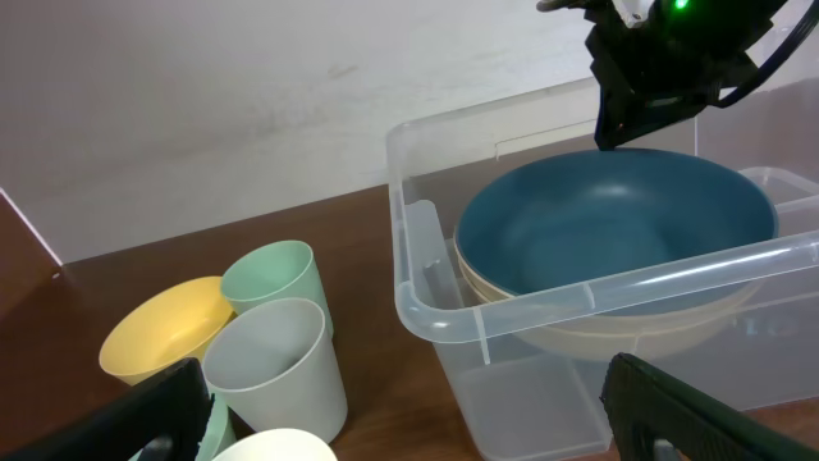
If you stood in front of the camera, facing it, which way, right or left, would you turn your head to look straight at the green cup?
right
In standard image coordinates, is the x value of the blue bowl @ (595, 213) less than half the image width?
no
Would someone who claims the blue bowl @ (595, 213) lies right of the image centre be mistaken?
no
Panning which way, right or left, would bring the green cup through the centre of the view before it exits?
left
